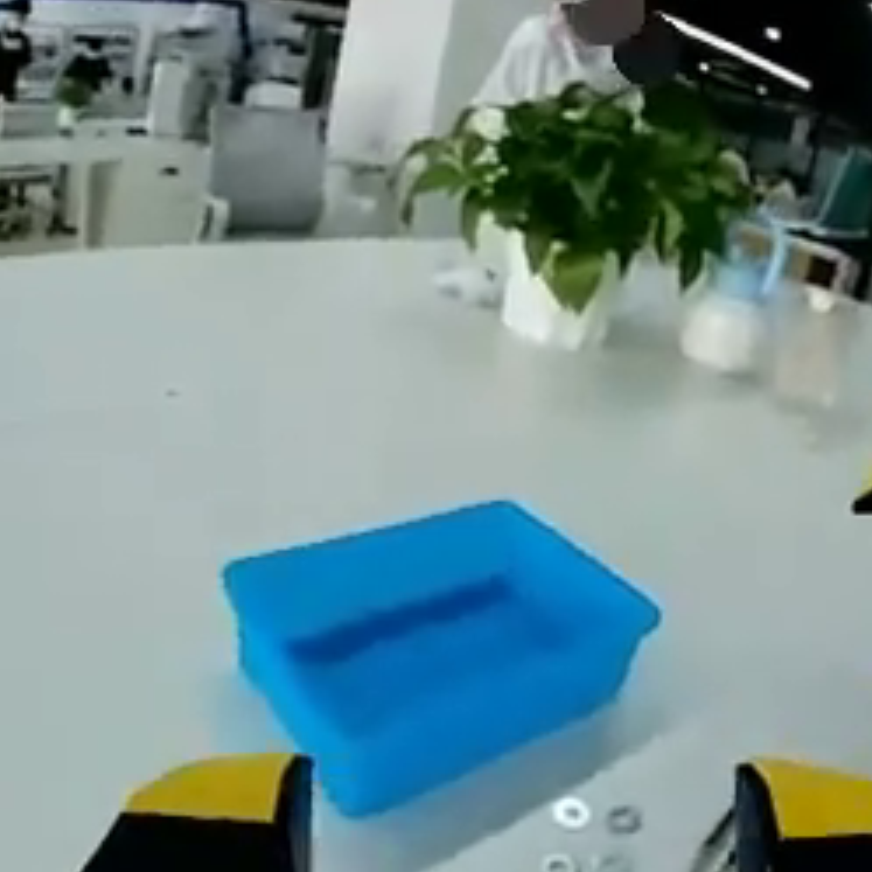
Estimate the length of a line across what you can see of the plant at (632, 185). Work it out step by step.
Real size ≈ 33.6 cm
Edges: (463, 224), (739, 161)
Size in the image = sqrt((739 - 463)^2 + (224 - 161)^2) = 283 px
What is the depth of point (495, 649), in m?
0.361
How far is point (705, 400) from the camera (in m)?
0.784
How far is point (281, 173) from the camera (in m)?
2.499
